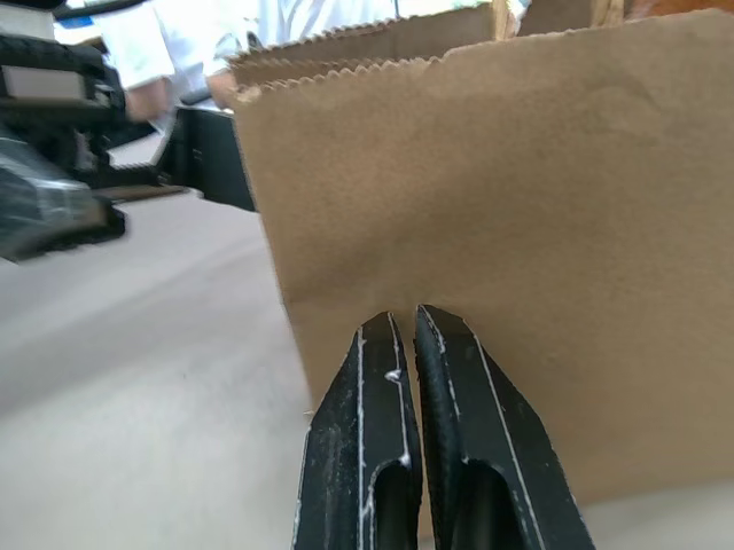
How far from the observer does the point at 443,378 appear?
0.232 feet

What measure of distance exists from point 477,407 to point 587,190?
4.8 centimetres

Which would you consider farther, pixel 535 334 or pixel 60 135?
pixel 60 135

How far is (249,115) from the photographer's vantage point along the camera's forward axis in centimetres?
8.5

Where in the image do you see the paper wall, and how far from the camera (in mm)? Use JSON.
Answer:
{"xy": [516, 228], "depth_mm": 89}

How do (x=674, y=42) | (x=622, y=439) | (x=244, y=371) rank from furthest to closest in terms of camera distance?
(x=244, y=371), (x=622, y=439), (x=674, y=42)

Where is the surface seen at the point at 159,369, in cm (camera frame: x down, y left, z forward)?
(4.6, 9.7, 21.7)

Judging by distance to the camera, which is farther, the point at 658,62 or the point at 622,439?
the point at 622,439

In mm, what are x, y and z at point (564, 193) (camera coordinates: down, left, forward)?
(-16, -39, 86)

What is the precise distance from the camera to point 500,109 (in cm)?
8.1

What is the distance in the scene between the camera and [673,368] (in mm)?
99

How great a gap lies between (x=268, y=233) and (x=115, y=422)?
15.5 cm

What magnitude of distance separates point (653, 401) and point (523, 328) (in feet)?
0.12

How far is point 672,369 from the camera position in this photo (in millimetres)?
99

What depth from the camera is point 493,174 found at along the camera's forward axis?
8.6cm

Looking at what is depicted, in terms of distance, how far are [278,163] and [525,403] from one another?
0.06 m

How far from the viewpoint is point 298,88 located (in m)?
0.08

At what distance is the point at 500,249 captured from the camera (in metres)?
0.09
